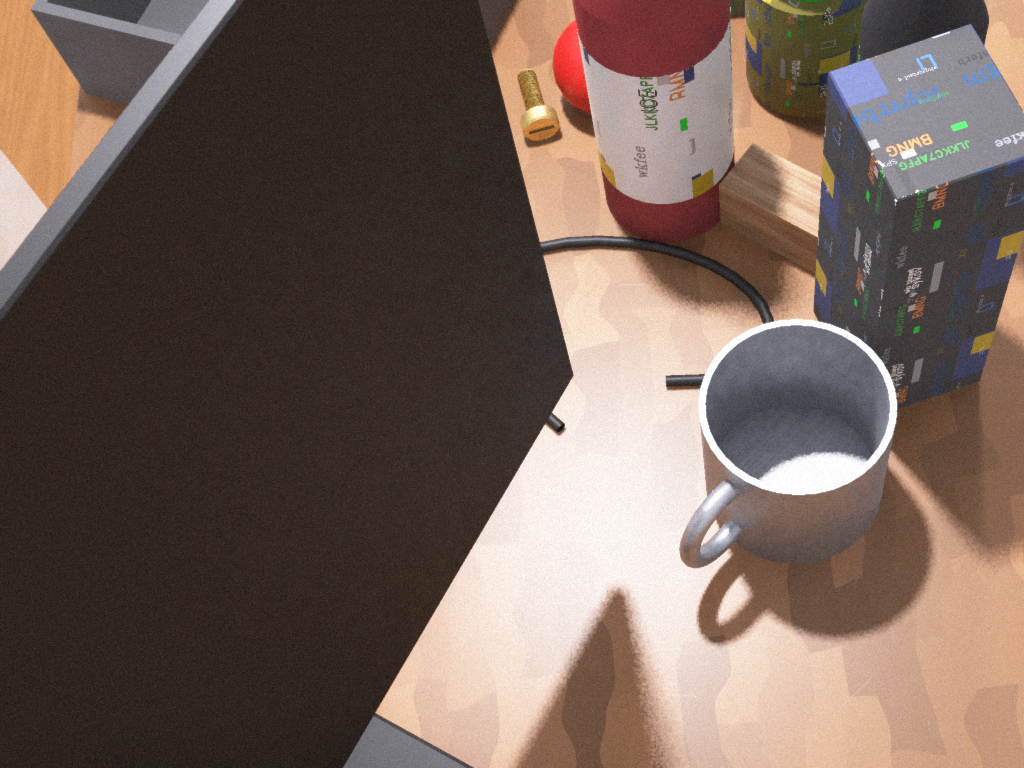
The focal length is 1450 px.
### depth of the bolt seen at (x=536, y=112)
A: 57.9 inches B: 33.9 inches
B

### distance camera the box seen at (x=920, y=209)
A: 43.1 inches B: 12.7 inches C: 23.4 inches D: 6.9 inches
C

### Say the depth of pixel (x=771, y=355).
A: 49.8 inches B: 28.3 inches
B

